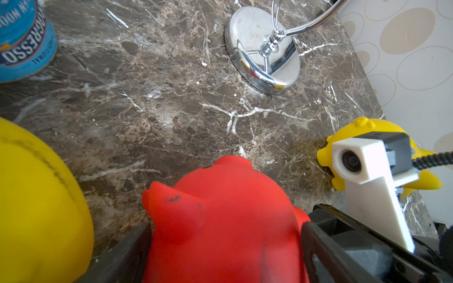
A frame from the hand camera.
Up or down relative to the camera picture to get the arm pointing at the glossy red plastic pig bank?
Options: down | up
up
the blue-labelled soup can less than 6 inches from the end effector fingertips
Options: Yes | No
No
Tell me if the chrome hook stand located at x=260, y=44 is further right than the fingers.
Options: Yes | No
Yes
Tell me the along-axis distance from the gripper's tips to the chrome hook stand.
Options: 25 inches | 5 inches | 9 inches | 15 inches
9 inches
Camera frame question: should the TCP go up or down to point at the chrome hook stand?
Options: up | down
up
